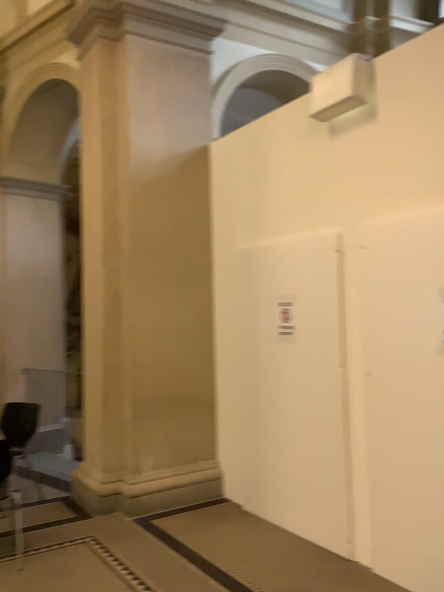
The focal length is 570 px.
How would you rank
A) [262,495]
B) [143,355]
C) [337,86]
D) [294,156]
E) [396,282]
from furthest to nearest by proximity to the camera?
[143,355], [262,495], [294,156], [337,86], [396,282]

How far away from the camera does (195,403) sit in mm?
4987

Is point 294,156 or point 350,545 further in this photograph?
point 294,156

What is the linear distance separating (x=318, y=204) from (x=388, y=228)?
2.22 ft

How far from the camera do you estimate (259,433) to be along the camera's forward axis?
14.8 feet

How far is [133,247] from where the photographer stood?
4.76m

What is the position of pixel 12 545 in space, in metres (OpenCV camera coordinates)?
(-1.39, 1.66, 3.87)

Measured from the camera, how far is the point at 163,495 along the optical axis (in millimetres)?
4721

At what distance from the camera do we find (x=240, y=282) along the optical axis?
4.70 metres

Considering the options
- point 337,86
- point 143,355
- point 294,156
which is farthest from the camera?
point 143,355

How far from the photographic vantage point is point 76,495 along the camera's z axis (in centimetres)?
457

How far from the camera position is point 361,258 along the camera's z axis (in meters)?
3.58

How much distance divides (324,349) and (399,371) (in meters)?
0.64

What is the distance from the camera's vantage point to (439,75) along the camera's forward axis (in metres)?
3.09

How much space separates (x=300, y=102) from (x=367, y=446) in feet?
7.78

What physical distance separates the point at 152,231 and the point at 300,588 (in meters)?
2.90

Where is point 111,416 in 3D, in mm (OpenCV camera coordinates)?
(-913, 1002, 4787)

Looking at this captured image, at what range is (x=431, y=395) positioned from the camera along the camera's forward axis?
3.12m

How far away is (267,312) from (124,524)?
6.22 feet

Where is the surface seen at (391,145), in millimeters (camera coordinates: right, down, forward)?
(1013, -900, 3388)

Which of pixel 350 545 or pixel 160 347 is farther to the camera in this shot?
pixel 160 347

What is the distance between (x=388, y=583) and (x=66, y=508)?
2.47 metres

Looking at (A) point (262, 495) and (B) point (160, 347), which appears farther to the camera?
(B) point (160, 347)
